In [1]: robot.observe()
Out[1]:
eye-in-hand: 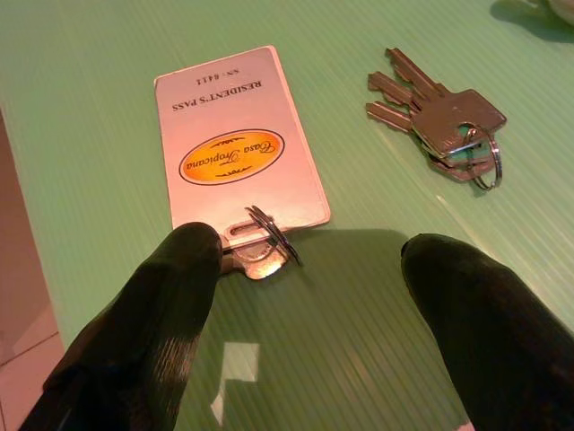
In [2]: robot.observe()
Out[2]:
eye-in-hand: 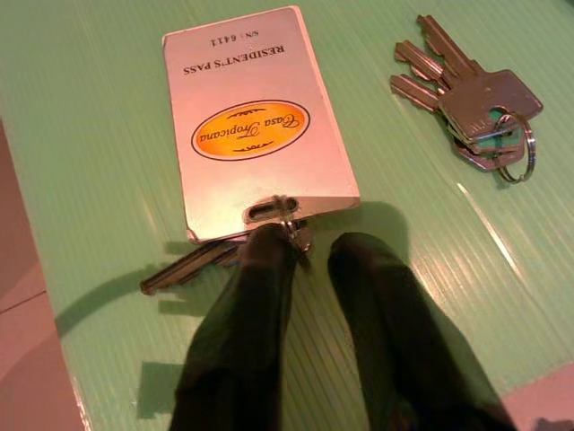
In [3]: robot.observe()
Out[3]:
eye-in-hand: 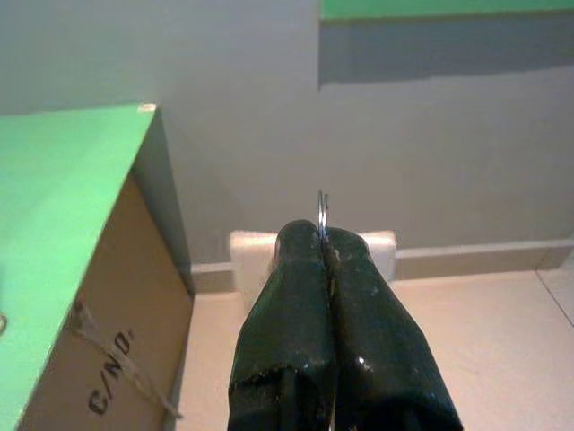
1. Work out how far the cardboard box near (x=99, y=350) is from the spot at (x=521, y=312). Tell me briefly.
Roughly 872 mm in a straight line.
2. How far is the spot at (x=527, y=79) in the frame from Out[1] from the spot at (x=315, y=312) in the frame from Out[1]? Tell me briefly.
Best guess: 115 mm.
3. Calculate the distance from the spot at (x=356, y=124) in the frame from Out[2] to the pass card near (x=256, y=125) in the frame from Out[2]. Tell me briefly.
Somewhere around 36 mm.
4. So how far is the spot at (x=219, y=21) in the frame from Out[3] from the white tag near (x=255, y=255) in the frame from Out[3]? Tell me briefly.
About 451 mm.
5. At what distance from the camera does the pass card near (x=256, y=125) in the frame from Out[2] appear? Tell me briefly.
I'd estimate 118 mm.
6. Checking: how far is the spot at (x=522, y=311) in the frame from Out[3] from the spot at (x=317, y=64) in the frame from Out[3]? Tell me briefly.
Around 743 mm, point to point.
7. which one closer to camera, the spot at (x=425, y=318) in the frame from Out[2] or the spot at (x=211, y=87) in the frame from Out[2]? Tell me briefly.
Should be the spot at (x=425, y=318) in the frame from Out[2].
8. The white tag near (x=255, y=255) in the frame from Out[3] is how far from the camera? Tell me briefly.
Close to 108 mm.
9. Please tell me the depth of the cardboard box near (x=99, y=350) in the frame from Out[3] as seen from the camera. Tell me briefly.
Its depth is about 441 mm.
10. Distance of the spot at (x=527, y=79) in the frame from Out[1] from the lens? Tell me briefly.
Around 133 mm.
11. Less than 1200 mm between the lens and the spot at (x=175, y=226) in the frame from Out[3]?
yes
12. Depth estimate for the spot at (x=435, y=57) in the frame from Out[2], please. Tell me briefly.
It's about 133 mm away.
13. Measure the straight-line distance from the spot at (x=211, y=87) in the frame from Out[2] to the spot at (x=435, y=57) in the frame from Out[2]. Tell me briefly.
That's roughly 82 mm.
